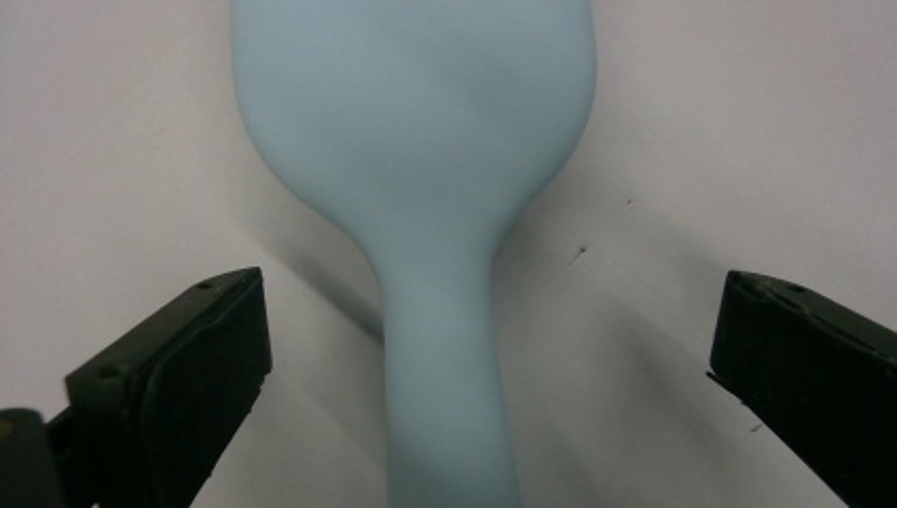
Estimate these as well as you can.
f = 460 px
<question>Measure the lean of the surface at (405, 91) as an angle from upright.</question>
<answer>Roughly 81°</answer>
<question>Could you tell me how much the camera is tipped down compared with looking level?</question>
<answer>Roughly 79°</answer>
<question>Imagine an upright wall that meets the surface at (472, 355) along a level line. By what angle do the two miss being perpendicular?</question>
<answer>Roughly 22°</answer>
